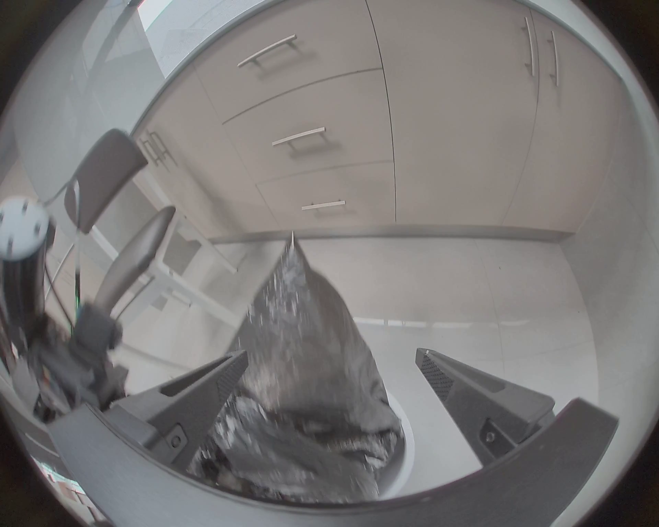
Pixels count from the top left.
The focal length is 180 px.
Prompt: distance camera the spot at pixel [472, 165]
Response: 34.9 centimetres

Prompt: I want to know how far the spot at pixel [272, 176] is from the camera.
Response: 52.1 centimetres

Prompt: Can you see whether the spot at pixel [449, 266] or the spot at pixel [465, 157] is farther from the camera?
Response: The spot at pixel [449, 266]

